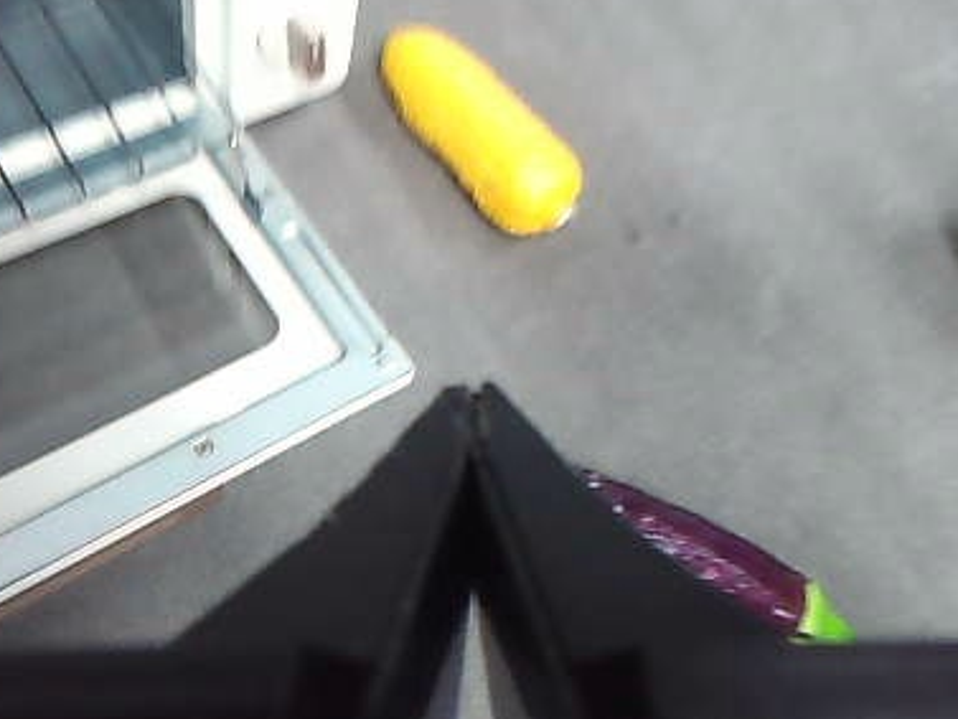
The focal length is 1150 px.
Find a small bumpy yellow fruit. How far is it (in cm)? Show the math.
Location: (519, 174)
Edge pixels: (444, 161), (513, 92)
Size in the image = sqrt((513 - 444)**2 + (161 - 92)**2) = 98 px
Physical size ~ 4.8 cm
Depth = focal length * physical size / size in the image = 1150 * 4.8 / 98 = 56.3 cm
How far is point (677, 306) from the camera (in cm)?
55.2
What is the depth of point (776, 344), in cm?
54.8
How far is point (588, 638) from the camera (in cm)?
7.7
